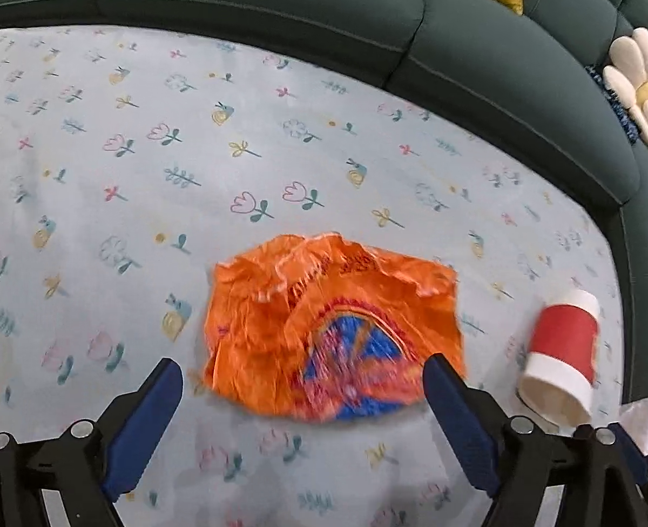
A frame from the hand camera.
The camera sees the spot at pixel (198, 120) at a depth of 0.193 metres.
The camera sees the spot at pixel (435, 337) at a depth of 0.168 metres.
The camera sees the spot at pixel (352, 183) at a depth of 0.205 metres.
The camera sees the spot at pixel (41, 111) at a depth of 0.162 metres.
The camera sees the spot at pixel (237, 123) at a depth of 0.199 metres.
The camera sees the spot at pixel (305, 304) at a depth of 0.143 metres.
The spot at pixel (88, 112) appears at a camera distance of 0.173 metres.
